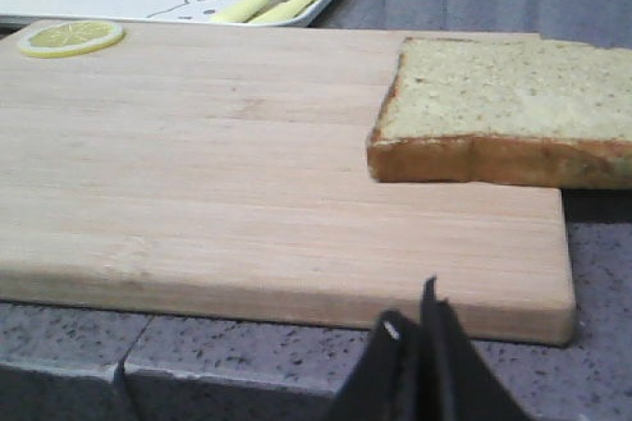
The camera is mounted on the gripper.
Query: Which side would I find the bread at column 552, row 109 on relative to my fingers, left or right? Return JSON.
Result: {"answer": "right"}
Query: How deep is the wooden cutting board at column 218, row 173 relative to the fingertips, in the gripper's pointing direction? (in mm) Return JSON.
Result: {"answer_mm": 139}
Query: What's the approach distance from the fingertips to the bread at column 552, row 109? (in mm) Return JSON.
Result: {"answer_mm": 157}
